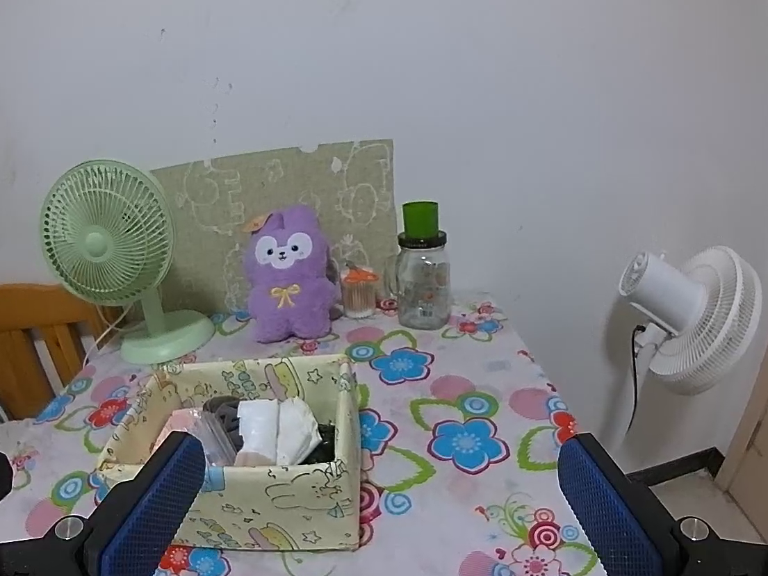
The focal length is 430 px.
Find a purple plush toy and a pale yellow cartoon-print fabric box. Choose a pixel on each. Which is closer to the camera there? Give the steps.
Purple plush toy: pixel (292, 294), depth ~ 62.8 cm
Pale yellow cartoon-print fabric box: pixel (297, 507), depth ~ 27.2 cm
Comparison: 27.2 < 62.8
Closer: pale yellow cartoon-print fabric box
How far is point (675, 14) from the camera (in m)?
0.56
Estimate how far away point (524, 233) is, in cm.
74.4
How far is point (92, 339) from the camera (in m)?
0.77
